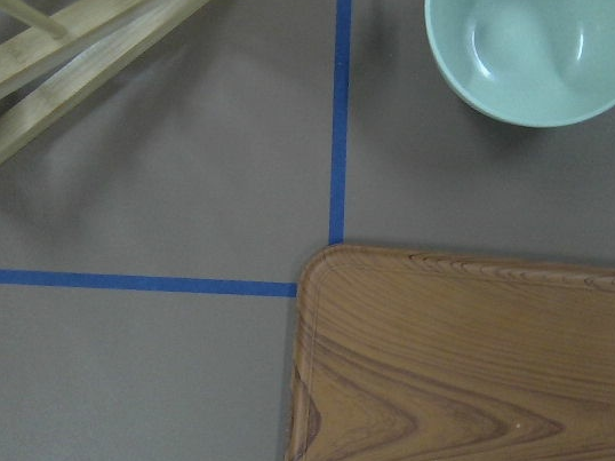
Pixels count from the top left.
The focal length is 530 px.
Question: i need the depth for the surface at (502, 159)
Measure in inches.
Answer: roughly 13.9 inches

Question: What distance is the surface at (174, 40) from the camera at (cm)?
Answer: roughly 36.5 centimetres

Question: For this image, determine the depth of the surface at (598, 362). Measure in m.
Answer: roughly 0.339 metres

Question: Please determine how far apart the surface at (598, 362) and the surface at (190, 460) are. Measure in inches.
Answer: roughly 11.1 inches

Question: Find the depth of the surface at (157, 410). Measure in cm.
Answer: roughly 37.2 centimetres

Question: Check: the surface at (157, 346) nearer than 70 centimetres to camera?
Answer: yes

